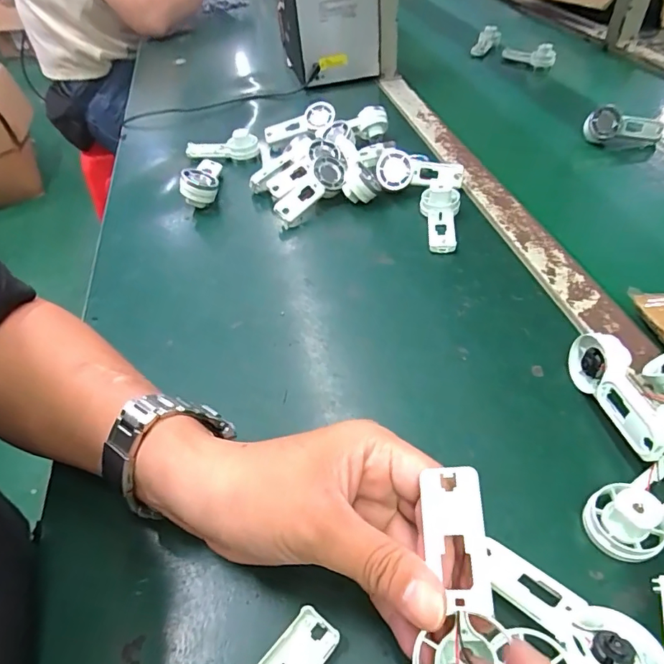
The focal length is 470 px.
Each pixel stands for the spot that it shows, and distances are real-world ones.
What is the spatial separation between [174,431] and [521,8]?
134.5 centimetres

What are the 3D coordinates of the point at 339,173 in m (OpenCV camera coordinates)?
(0.010, -0.169, 0.526)

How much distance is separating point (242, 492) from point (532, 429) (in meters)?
0.206

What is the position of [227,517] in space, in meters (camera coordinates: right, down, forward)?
(-0.045, 0.080, 0.195)

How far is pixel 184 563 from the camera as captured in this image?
0.265m

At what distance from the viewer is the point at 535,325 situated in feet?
1.205

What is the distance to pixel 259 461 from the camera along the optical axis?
0.208 metres

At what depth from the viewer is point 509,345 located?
0.354 metres

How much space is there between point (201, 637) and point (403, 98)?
740mm

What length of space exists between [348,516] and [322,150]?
458 mm

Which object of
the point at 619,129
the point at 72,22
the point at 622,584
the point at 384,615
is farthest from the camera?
the point at 72,22

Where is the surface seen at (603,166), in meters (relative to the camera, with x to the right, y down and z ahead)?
(0.350, -0.210, 0.614)

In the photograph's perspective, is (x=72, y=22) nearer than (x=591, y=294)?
No

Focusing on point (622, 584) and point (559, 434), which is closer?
point (622, 584)

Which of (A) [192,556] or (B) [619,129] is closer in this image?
(A) [192,556]

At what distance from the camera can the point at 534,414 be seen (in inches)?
12.33

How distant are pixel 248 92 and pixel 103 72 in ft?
2.018

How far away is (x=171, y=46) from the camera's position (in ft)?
3.584

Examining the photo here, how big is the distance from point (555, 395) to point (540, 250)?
0.171 m

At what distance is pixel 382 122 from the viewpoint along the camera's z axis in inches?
24.02

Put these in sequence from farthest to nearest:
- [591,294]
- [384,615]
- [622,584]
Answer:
[591,294] > [622,584] > [384,615]

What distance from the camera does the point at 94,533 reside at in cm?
28.2

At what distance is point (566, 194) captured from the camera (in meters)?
0.669
